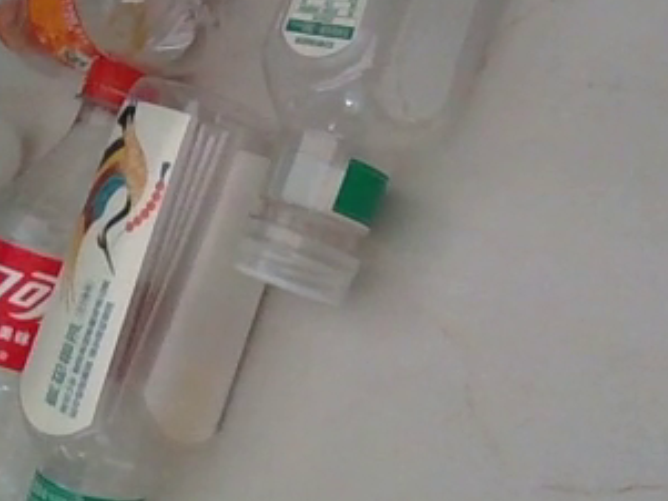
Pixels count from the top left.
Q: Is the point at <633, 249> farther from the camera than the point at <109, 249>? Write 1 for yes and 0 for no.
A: 0
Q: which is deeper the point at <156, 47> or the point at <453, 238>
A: point at <156, 47>
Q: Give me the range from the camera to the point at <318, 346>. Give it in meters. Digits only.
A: 0.323
